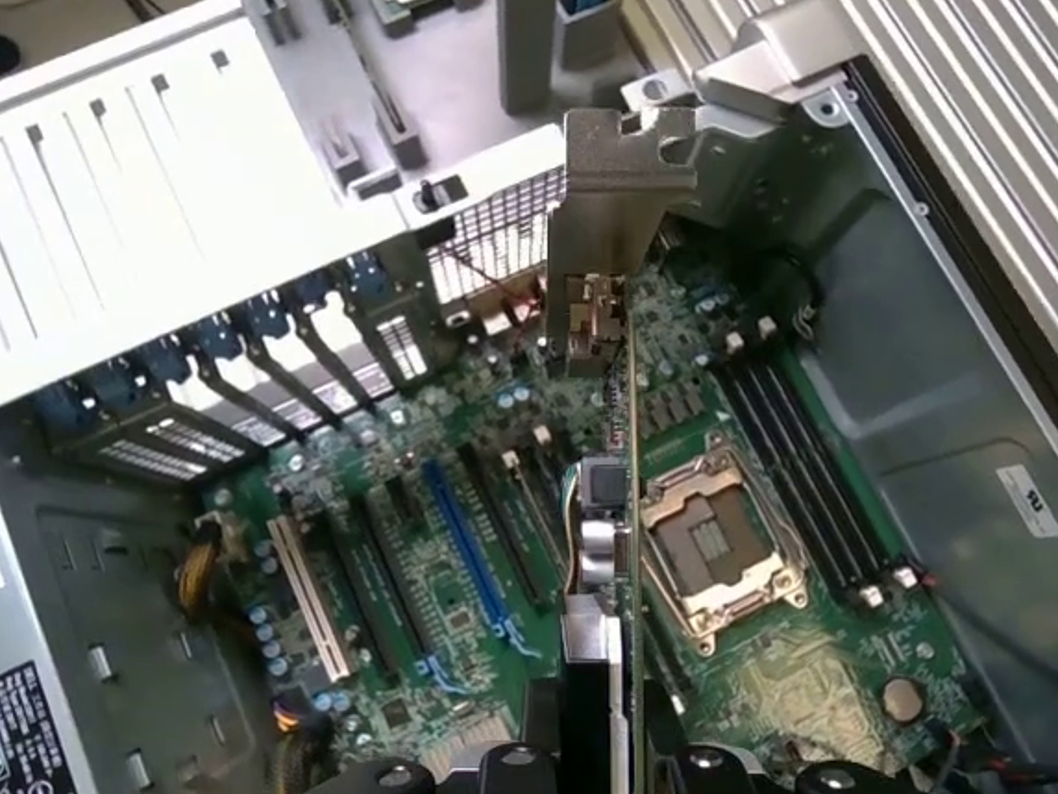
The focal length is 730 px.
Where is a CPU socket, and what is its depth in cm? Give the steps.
Pixel: (722, 550)
Edges: (667, 474), (760, 610)
Size in pixels = √((760 − 667)² + (610 − 474)²) = 165 px
Physical size ≈ 8.4 cm
Depth = focal length × physical size / size in pixels = 730 × 8.4 / 165 = 37.2 cm
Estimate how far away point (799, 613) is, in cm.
37.5
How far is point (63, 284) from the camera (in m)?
0.426
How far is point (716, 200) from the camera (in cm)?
34.0
